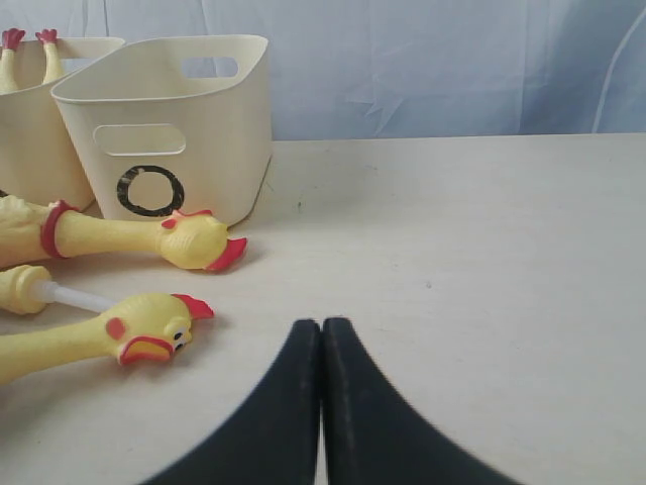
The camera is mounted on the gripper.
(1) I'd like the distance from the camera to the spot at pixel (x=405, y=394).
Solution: about 12.9 in
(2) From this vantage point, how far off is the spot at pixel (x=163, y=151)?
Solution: about 18.7 in
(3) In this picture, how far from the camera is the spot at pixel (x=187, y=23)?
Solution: about 30.4 in
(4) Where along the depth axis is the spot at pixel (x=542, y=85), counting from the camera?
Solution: about 29.4 in
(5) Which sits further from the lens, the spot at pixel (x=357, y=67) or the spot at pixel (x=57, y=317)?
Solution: the spot at pixel (x=357, y=67)
